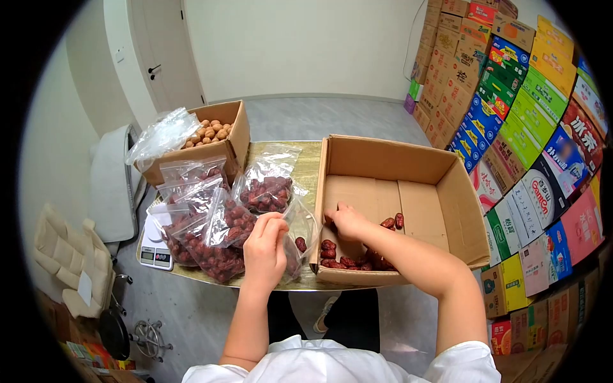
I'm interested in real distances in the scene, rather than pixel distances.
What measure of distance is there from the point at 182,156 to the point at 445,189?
2.643 feet

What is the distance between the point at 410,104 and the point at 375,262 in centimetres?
250.5

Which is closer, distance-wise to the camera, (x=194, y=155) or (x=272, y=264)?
(x=272, y=264)

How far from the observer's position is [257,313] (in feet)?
0.894

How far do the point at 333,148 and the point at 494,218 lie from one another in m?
1.371

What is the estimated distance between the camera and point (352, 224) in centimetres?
40.1

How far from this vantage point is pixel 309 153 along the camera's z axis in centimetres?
70.7

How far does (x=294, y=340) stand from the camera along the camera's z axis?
43.7 cm

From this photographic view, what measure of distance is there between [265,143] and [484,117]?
163.5cm

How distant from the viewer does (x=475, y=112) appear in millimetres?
1148

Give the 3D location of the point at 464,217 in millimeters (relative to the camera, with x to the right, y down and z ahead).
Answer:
(417, 69, 436)

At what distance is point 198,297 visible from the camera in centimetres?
103.5

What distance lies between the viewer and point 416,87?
2023 mm

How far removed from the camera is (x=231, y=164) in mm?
527

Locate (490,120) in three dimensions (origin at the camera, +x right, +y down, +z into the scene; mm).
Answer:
(1362, -576, 1000)

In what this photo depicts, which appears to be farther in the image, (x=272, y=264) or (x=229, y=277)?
(x=229, y=277)

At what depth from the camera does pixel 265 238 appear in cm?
27.3

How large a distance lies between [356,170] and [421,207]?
0.240 meters

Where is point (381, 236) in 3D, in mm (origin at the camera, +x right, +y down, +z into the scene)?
(123, 81, 351)

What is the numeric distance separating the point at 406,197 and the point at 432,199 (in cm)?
10.1
